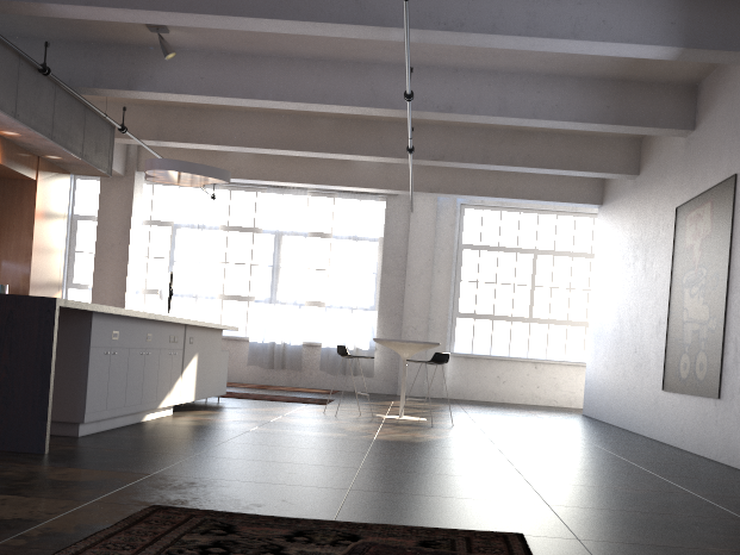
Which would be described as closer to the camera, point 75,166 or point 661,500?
point 661,500

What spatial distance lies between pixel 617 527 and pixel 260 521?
5.96 feet

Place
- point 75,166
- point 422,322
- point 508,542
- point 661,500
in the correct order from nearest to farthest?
point 508,542 → point 661,500 → point 75,166 → point 422,322

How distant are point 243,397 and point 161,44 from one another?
544 centimetres

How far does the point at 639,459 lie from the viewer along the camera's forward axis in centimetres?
925

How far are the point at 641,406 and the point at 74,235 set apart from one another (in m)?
12.1

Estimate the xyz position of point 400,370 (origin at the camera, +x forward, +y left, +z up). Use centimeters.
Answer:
(1993, -59, -178)

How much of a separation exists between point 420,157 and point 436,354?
3.83 m

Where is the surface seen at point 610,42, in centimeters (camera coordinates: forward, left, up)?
(882, -199, 193)

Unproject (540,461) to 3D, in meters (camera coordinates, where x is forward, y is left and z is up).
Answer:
(8.32, -1.36, -1.47)

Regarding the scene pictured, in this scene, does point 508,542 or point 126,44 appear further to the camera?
point 126,44

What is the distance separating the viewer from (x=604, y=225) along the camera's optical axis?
55.7 ft

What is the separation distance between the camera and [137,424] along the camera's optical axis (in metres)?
9.06

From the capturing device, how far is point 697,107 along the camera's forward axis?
11625mm

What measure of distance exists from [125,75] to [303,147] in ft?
11.0

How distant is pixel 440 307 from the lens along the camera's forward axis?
66.0ft

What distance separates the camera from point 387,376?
790 inches

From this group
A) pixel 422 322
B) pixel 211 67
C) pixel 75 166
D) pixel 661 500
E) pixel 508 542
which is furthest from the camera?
pixel 422 322

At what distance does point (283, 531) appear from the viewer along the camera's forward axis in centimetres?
421

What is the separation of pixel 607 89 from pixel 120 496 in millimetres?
8343

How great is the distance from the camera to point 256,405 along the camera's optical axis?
518 inches

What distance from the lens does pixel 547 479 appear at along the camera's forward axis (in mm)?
7041

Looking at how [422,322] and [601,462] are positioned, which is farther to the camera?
[422,322]
